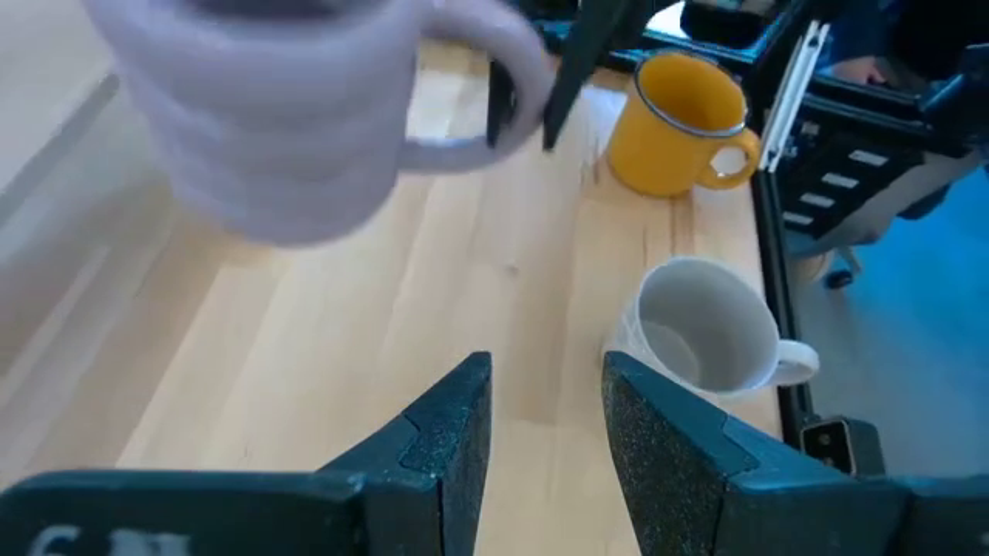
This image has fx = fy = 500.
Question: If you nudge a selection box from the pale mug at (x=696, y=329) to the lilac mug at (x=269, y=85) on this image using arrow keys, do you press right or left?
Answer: Left.

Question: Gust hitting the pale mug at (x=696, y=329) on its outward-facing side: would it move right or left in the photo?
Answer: Left.

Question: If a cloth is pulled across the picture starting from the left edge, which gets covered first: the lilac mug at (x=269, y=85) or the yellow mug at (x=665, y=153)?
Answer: The lilac mug.

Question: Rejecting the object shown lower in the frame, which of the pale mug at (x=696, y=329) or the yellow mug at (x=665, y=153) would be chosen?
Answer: The yellow mug.

